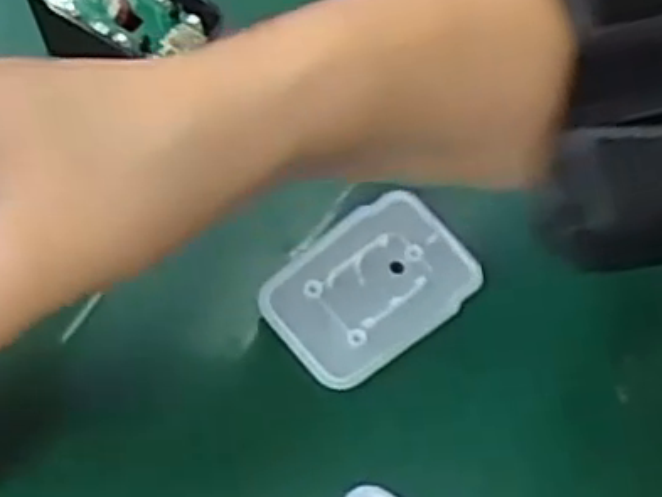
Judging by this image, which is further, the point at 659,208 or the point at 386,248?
the point at 386,248

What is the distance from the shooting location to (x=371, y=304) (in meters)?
0.33

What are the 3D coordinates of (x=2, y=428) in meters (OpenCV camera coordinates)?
(-0.093, 0.051, 0.289)

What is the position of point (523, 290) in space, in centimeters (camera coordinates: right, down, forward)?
(6.3, 1.4, 33.8)

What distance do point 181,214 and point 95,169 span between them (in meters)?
0.02

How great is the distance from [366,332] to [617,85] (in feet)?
0.35

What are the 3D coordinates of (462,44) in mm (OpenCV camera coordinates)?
(32, -49, 249)

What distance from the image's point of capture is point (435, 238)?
0.34m

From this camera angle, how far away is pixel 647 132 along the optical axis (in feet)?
0.84

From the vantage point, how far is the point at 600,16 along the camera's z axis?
0.26 meters

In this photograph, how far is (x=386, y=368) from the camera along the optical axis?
0.32m

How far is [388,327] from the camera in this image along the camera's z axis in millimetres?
323

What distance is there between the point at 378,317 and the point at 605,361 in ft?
0.24

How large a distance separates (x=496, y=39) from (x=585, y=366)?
122mm

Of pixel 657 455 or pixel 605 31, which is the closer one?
pixel 605 31

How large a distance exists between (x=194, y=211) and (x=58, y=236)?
31 millimetres

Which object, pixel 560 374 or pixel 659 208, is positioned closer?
pixel 659 208

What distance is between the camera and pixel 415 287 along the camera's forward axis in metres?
0.33

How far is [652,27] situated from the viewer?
10.27 inches

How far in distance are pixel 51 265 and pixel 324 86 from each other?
73 mm

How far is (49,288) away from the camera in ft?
0.76
